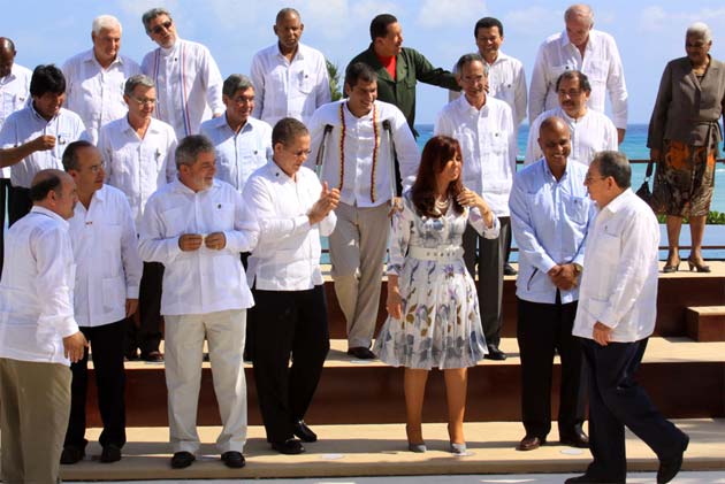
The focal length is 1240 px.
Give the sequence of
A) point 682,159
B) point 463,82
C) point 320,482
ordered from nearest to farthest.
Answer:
point 320,482 → point 463,82 → point 682,159

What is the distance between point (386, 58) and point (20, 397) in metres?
2.99

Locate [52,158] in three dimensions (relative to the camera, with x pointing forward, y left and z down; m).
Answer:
(6.66, 1.66, -0.45)

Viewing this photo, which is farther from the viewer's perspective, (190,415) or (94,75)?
(94,75)

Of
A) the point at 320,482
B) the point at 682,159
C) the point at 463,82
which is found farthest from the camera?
the point at 682,159

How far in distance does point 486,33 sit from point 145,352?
2.69 m

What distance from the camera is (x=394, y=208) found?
5.96 meters

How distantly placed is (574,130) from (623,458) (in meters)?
1.92

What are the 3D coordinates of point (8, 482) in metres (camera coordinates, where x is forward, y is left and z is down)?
(5.34, 1.52, 1.03)

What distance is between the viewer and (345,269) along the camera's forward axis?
6707 mm

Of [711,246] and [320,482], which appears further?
[711,246]

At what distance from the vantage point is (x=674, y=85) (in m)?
7.89

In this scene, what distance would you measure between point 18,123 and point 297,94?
1.60m

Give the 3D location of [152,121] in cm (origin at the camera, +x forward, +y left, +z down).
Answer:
(650, 110, -63)

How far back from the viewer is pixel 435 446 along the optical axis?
20.0 ft

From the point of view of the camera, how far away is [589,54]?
24.2 ft

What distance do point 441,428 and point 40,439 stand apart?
2.20 meters

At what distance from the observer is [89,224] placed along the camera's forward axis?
5.70 metres

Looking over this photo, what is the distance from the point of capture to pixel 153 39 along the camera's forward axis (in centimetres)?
720

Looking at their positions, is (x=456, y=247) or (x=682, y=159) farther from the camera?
(x=682, y=159)

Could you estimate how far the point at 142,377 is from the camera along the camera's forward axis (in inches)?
251

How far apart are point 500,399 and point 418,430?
72 centimetres

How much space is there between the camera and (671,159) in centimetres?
801
